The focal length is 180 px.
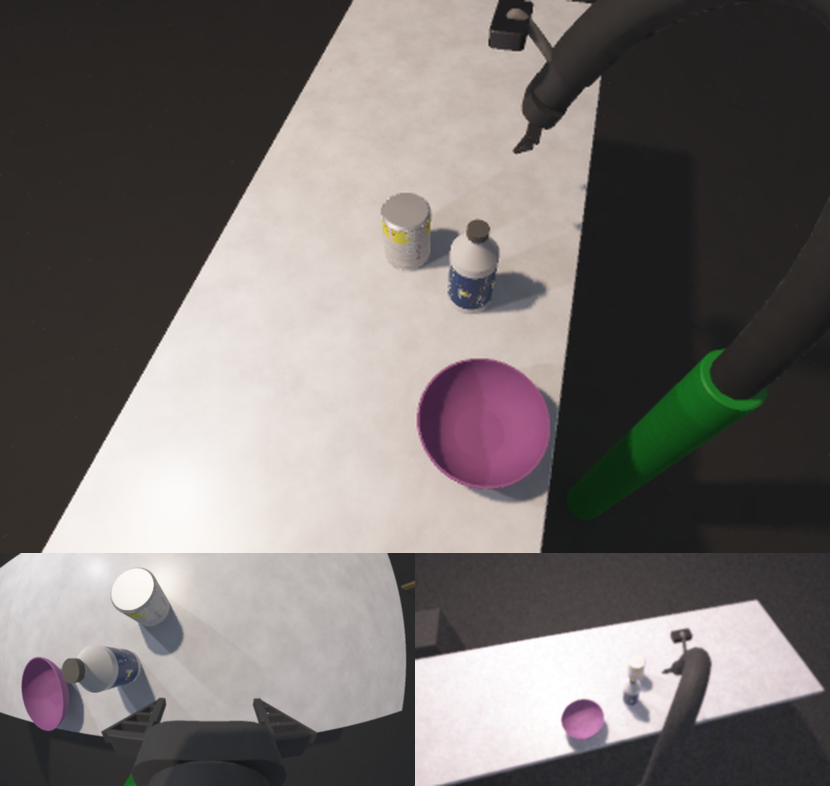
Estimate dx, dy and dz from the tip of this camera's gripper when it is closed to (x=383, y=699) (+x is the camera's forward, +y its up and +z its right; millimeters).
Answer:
(211, -63, 520)

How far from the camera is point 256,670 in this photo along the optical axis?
1.135 ft

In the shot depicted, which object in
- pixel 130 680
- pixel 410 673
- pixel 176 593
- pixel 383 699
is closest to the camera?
pixel 130 680

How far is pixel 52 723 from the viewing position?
1.009 ft

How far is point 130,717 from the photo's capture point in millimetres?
121

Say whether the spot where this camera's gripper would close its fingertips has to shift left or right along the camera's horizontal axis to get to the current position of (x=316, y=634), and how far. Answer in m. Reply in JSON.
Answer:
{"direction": "right", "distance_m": 0.238}

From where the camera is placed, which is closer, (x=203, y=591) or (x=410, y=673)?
(x=203, y=591)

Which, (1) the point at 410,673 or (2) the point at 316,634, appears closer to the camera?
(2) the point at 316,634

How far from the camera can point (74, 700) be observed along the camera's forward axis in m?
0.341

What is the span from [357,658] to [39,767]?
8.639ft

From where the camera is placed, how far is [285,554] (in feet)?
1.102

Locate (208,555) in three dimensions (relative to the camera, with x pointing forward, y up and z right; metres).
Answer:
(0.333, 0.240, 0.002)

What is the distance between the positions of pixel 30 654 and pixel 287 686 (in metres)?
0.656

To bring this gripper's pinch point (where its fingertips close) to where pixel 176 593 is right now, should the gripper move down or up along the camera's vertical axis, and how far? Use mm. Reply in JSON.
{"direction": "up", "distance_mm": 176}

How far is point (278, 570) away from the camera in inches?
13.29

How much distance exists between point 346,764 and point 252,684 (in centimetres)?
178.4

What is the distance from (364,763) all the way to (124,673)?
7.524 feet

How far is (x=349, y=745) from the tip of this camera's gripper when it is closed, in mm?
1836

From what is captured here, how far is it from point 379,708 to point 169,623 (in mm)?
616

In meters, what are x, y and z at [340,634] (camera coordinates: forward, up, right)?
(0.347, 0.084, 0.313)

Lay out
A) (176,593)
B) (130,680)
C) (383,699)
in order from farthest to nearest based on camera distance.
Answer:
(383,699) → (176,593) → (130,680)

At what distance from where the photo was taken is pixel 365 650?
0.350 meters

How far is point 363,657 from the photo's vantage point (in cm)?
35.1

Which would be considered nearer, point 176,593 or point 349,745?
point 176,593

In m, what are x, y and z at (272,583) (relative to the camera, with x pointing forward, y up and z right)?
(0.339, 0.181, 0.136)

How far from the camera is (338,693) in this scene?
0.353 m

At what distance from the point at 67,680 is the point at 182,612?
237mm
